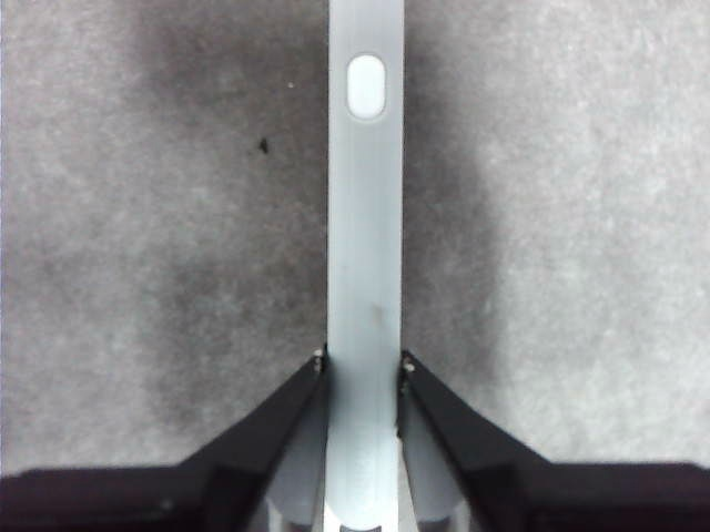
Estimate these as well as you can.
Q1. Give the depth of the spot at pixel (x=71, y=106) relative to the camera.
A1. The distance from the camera to the spot at pixel (x=71, y=106) is 13.5 centimeters.

Q2. How far is the handle at (x=365, y=245) from where the picture was taken?
A2. The camera is separated from the handle at (x=365, y=245) by 11.7 centimeters.

Q3. What distance separates the handle at (x=365, y=245) from the spot at pixel (x=71, y=106)?
A3. The spot at pixel (x=71, y=106) lies at a distance from the handle at (x=365, y=245) of about 8.9 centimeters.

